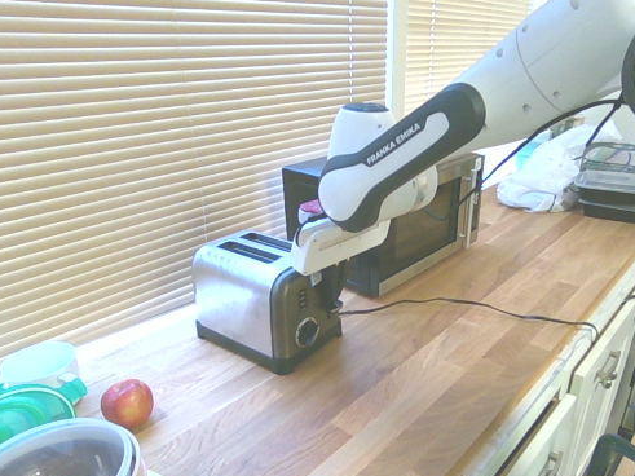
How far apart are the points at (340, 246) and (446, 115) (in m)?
0.345
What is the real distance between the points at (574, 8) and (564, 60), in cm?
4.2
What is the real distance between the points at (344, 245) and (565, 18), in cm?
47.0
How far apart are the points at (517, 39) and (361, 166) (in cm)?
21.5
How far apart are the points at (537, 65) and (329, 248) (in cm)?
42.4
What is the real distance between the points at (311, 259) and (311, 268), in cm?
1.8
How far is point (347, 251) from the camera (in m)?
0.867
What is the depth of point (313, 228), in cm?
79.2
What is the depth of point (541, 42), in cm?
48.9
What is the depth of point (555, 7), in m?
0.481
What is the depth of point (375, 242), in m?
0.918
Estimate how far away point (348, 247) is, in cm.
86.4
